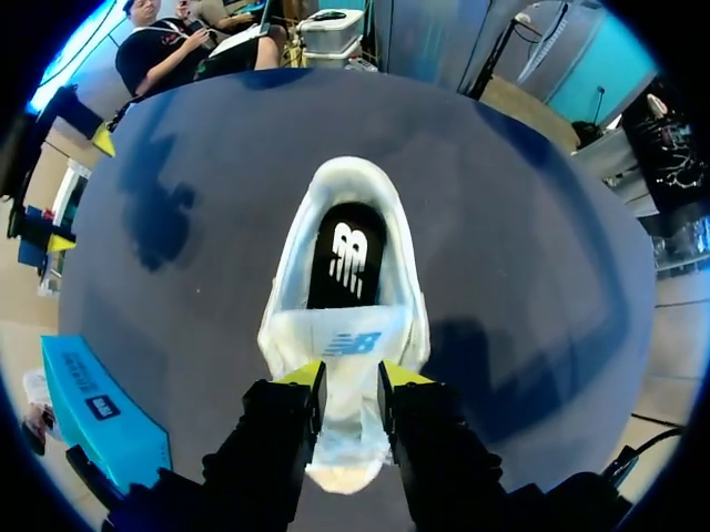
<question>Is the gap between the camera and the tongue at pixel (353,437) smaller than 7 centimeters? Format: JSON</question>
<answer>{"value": false}</answer>
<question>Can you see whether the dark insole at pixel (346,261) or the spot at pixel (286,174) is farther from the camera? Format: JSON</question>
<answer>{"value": "spot at pixel (286,174)"}</answer>
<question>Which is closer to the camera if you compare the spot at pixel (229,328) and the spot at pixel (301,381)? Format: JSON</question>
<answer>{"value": "spot at pixel (301,381)"}</answer>
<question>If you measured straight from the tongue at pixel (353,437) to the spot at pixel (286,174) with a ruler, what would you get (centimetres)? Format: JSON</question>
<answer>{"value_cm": 27.1}</answer>
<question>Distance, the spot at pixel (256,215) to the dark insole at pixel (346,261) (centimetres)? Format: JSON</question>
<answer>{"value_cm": 13.1}</answer>
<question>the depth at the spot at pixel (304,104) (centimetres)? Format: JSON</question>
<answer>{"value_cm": 27.3}</answer>
